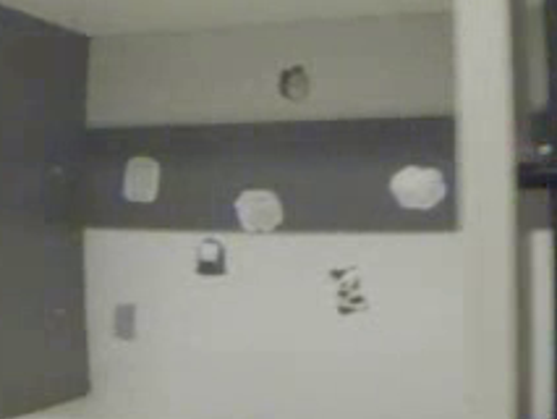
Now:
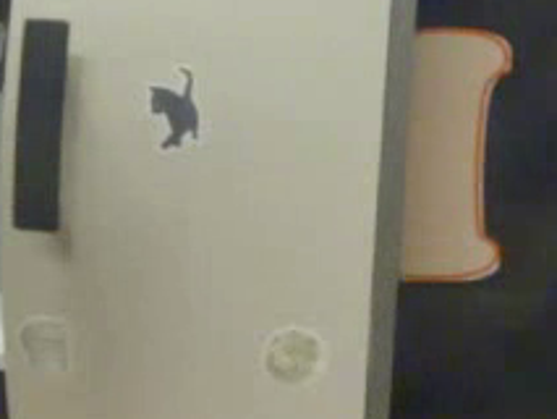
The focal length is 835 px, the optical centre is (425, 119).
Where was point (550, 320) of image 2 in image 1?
out of view
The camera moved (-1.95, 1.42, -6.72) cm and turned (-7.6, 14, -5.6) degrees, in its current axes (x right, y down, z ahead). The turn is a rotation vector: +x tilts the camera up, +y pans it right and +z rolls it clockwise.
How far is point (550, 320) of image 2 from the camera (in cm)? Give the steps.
Match in image 1: out of view, so can't triangulate
Estimated depth ≈ 98.9 cm
